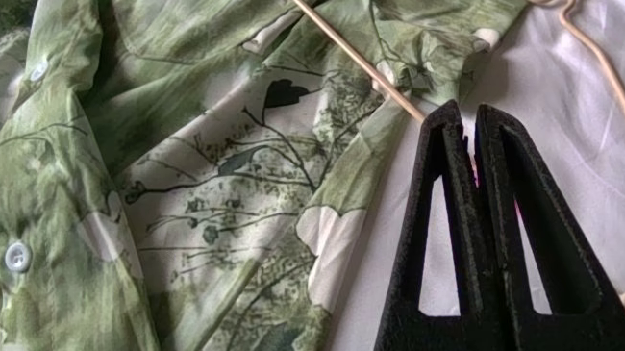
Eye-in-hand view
The surface at (485, 69) sits 32 centimeters from the camera.
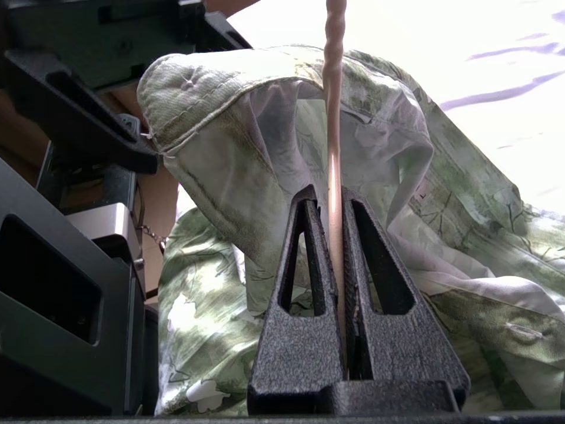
The surface at (44, 99) sits 15 centimeters from the camera.
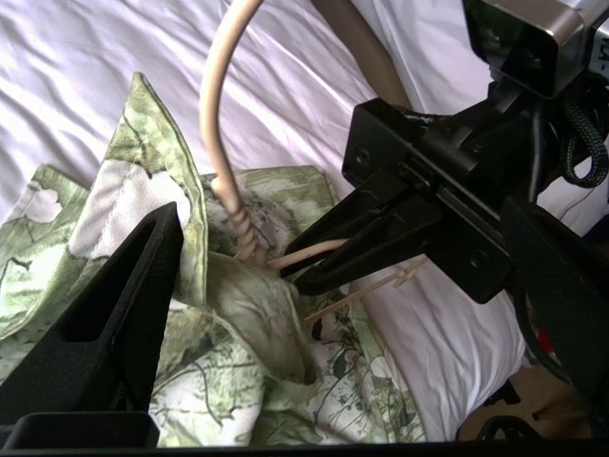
The surface at (608, 342) sits 9 centimeters from the camera.
